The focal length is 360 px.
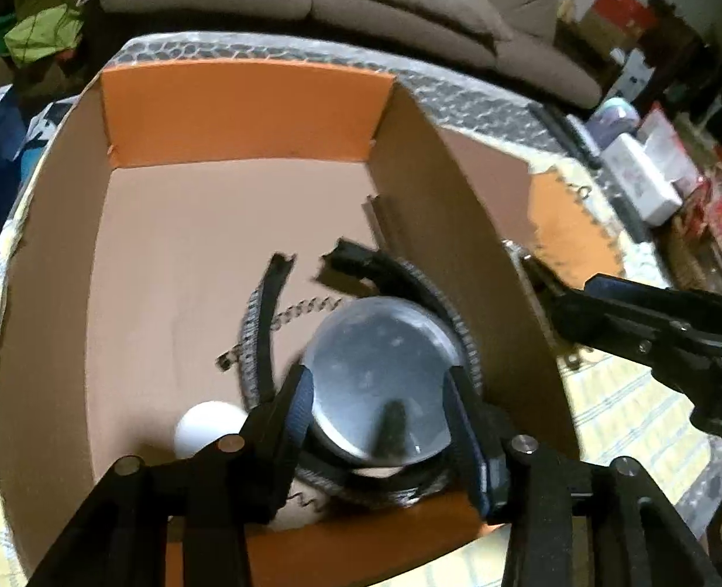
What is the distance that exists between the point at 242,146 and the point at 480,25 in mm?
959

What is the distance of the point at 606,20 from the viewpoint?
1293 mm

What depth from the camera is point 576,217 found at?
0.343m

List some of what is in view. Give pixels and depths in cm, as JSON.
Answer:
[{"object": "white ball", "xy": [207, 427], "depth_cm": 15.9}, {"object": "cardboard box", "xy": [239, 127], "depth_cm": 25.4}, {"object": "round lidded tin", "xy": [382, 377], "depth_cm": 16.2}]

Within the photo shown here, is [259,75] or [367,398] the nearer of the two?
[367,398]

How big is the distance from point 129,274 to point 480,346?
0.231 m

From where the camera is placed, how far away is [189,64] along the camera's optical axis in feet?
0.636

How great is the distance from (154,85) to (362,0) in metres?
0.834

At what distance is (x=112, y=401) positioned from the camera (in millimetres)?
167

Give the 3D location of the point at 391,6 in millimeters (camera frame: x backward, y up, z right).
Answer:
(-750, 778, 74)

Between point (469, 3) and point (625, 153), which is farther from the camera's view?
point (469, 3)

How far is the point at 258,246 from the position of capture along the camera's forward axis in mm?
247

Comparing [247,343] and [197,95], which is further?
[197,95]

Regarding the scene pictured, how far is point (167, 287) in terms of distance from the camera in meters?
0.212

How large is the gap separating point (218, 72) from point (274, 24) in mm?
787

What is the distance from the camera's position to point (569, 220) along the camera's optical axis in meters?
0.339

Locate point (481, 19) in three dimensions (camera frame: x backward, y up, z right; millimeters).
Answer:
(-785, 799, 343)

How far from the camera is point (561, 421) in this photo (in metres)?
0.151
